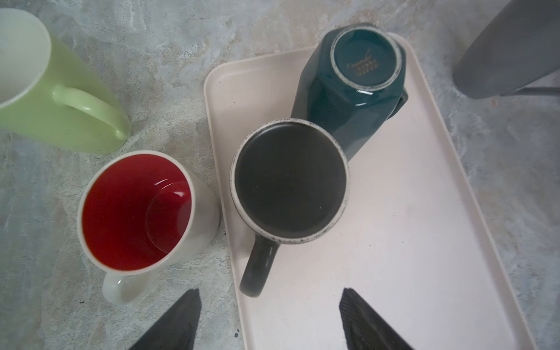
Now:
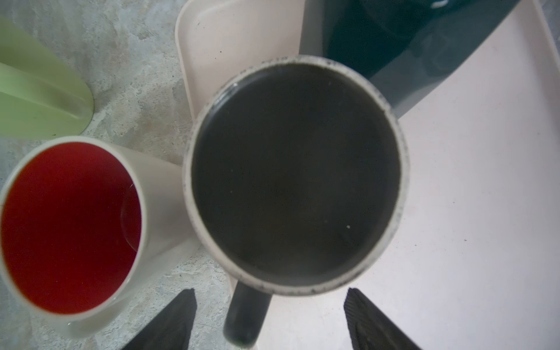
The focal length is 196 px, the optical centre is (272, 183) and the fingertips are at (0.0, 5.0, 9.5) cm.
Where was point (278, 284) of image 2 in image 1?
[282, 237]
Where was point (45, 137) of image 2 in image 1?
[90, 151]
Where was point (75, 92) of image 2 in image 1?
[122, 120]
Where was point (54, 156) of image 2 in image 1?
[131, 162]
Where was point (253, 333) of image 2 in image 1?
[260, 283]
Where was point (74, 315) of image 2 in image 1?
[124, 271]
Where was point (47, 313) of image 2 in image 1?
[105, 267]
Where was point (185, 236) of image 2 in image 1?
[206, 228]
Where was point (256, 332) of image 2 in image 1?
[262, 283]
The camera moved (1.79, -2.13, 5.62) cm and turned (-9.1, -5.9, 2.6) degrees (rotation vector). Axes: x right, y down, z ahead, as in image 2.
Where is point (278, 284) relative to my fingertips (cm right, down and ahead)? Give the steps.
In image 1: (282, 237)
Lens distortion: small
With the camera's turn undone = (282, 237) rotated by (9.1, 5.9, -2.6) degrees = (304, 204)
Shift in y = 204 - 284 = -80 px
Pixels from centre = 204 - 183 = 21 px
Depth = (focal length * move down - pixels from centre * move ahead) / shift = (196 * (-2.13) - 21 * 5.62) / (-80) = (-417.48 - 118.02) / (-80) = -535.5 / (-80) = 6.7 cm
Right of the camera ~ 0.2 cm
Down from the camera ~ 3.2 cm
From the fingertips = (right, down, depth) - fingertips = (0.2, 3.2, 6.7) - (0.0, 5.0, 9.5) = (0.2, -1.8, -2.8) cm
If I closed now, would that point be between the fingertips? no
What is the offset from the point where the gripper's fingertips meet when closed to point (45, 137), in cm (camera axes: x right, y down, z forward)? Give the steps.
In image 1: (90, 151)
Lens distortion: small
With the camera's turn undone = (90, 151) rotated by (9.1, 5.9, -2.6) degrees = (117, 130)
Shift in x = 117 - 45 = 72 px
Pixels from centre = 117 - 272 = -155 px
Depth = (focal length * move right - pixels from centre * move ahead) / shift = (196 * 1.79 - (-155) * 5.62) / 72 = (350.84 - (-871.1)) / 72 = 1221.94 / 72 = 17.0 cm
Right of the camera ~ -19.7 cm
Down from the camera ~ -3.8 cm
From the fingertips = (right, down, depth) - fingertips = (-19.7, -3.8, 17.0) - (0.0, 5.0, 9.5) = (-19.7, -8.8, 7.5) cm
If I closed now, would that point be between the fingertips? no
